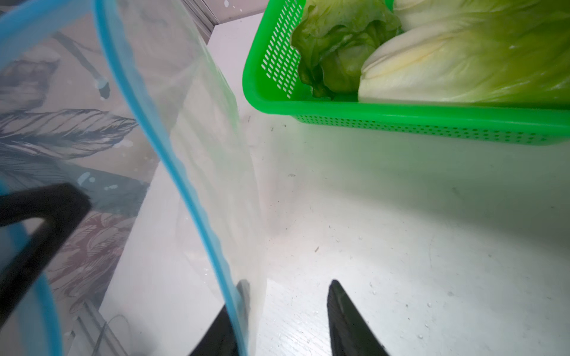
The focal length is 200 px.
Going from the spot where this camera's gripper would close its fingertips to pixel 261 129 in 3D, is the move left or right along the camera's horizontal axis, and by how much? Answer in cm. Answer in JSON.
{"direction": "left", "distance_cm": 4.5}

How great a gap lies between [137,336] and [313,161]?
1.428ft

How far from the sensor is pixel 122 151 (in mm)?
480

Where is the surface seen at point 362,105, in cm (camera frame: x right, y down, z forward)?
(7.1, -6.0, 18.4)

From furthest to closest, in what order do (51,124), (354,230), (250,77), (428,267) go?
(51,124) > (250,77) > (354,230) > (428,267)

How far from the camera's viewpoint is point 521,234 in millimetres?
183

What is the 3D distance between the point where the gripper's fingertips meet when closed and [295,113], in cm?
16.9

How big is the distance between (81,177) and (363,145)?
56.7 centimetres

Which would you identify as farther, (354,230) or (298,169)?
(298,169)

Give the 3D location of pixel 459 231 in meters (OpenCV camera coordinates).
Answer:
(0.176, 0.052, 0.203)

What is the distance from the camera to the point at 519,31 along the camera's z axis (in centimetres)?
14.2

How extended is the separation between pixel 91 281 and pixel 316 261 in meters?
0.56

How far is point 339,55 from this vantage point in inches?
9.03

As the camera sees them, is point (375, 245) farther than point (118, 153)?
No

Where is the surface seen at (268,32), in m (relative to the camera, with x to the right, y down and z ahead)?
(-0.024, -0.186, 0.279)

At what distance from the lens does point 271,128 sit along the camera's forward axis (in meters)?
0.35

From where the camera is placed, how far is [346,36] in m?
0.21

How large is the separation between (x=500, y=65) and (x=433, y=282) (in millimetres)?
184

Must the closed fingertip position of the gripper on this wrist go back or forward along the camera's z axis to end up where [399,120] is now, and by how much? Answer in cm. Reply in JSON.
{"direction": "forward", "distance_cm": 7.2}

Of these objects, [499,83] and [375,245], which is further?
[375,245]

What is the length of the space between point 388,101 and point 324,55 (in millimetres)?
88

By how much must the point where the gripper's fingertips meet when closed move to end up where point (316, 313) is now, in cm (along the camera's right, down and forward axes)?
(3.6, 10.4, 14.6)

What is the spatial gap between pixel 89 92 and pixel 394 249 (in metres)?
0.61

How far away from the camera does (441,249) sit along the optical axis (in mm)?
205

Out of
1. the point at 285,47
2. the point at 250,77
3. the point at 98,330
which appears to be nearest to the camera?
the point at 250,77

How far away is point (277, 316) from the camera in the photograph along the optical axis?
0.855 ft

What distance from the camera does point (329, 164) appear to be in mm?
285
